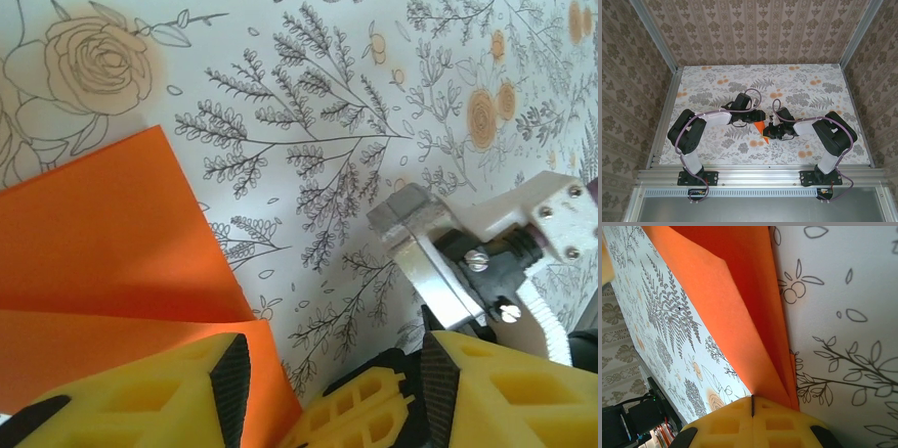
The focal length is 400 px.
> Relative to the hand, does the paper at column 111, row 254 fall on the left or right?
Confirmed: left.
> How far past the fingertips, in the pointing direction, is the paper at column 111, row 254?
24 mm in the pointing direction.
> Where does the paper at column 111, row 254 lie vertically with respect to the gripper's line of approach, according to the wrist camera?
A correction of 11 mm up.
